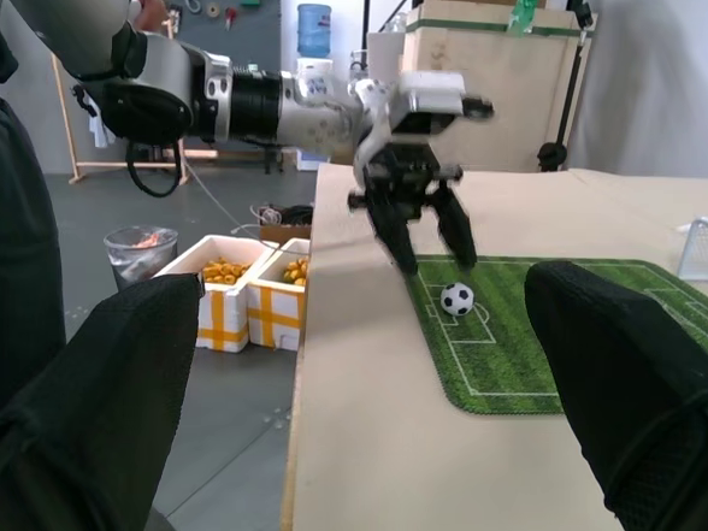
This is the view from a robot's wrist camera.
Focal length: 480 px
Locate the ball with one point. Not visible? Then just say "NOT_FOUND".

(458, 299)

